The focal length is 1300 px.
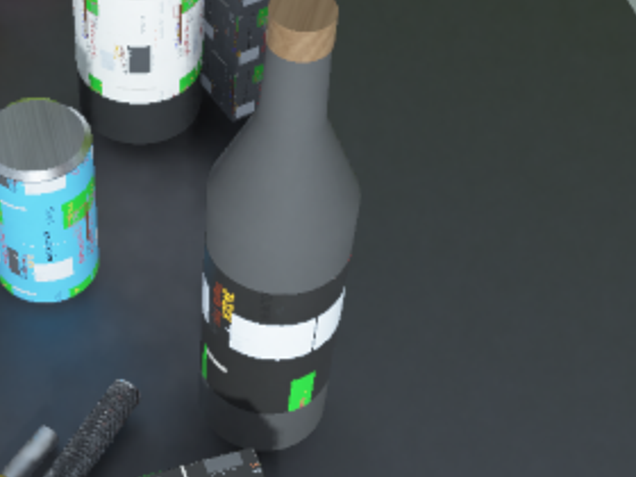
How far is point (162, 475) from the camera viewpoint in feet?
2.161

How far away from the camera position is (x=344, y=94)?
96.1 centimetres

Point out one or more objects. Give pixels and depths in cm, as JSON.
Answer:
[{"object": "battery", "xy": [23, 464], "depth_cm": 72.4}]

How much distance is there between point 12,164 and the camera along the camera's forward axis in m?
0.724

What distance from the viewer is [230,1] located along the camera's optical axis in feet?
2.813

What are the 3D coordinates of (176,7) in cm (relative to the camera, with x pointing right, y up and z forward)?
(-9.1, 14.8, 82.8)

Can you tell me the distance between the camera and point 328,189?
0.615 meters

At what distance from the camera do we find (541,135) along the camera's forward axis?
0.951 m

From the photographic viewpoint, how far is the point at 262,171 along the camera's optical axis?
0.605m

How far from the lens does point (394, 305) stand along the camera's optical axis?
84.0 centimetres
